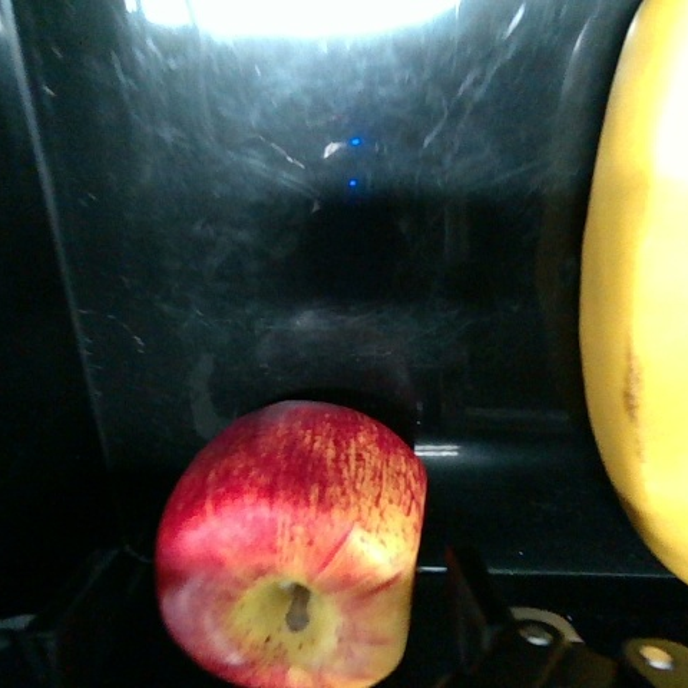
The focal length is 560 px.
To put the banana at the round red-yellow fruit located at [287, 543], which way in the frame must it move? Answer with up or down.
down
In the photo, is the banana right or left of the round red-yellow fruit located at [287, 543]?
right
